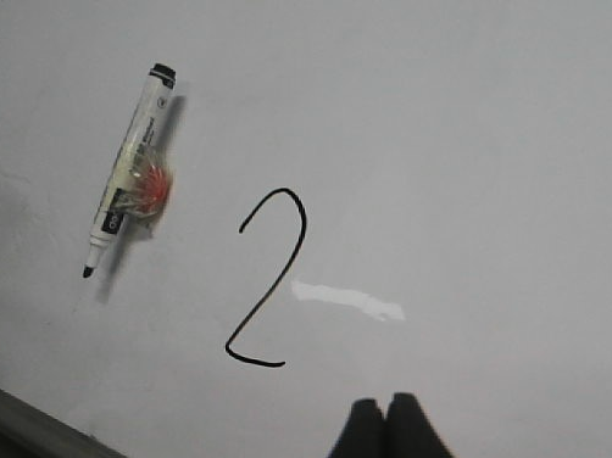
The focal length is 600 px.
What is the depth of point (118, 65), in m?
0.443
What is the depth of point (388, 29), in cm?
31.8
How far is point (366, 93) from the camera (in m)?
0.316
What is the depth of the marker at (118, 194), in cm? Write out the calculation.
True span ≈ 14.0 cm
Edges: (87, 276), (167, 67)
Apparent span = √((167 - 87)² + (276 - 67)²) = 224 px
Distance from the camera = focal length × true span / apparent span = 600 × 14.0 / 224 = 37.5 cm
